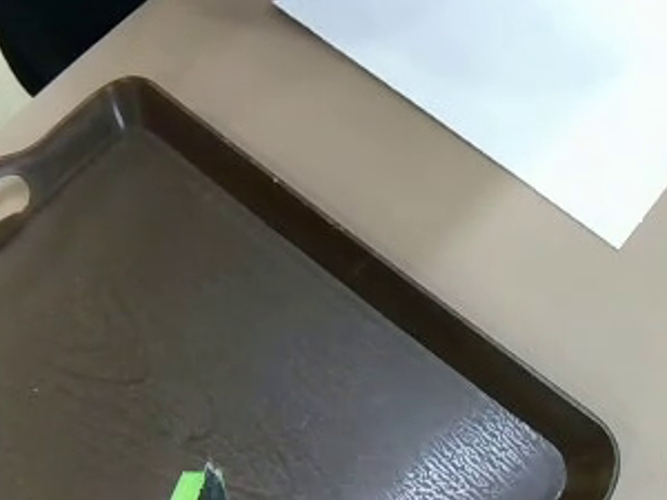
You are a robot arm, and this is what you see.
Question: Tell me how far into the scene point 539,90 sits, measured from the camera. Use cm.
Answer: approx. 51.7 centimetres

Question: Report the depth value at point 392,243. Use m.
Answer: approx. 0.474 metres

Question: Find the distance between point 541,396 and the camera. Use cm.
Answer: approx. 40.7 centimetres

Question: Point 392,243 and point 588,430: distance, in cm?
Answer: approx. 15.8 centimetres

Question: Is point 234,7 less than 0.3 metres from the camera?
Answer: no

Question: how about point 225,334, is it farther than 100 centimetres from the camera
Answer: no

